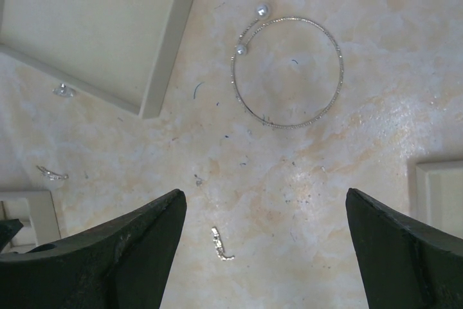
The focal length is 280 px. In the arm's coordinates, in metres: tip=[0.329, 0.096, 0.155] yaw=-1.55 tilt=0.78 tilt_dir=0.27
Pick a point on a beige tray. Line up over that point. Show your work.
Beige tray: pixel (101, 43)
Going straight down, the gripper lands at: (300, 161)
Error right in the picture: about -0.224 m
Error up in the picture: about 0.126 m
Picture right, in the arm's axes = (cos(yaw), sin(yaw)) = (cos(-1.55), sin(-1.55)) = (0.021, -1.000)
Picture up, in the arm's axes = (-sin(yaw), cos(yaw)) = (1.000, 0.021)
Move = error right * picture right + error up * picture up = -0.224 * (0.021, -1.000) + 0.126 * (1.000, 0.021) = (0.121, 0.227) m
Target = tip + move = (0.329, 0.096) + (0.121, 0.227) = (0.450, 0.323) m
Length of the move = sqrt(0.121^2 + 0.227^2) = 0.257 m
Lined up already (within 0.02 m)? 0.257 >= 0.02, so no
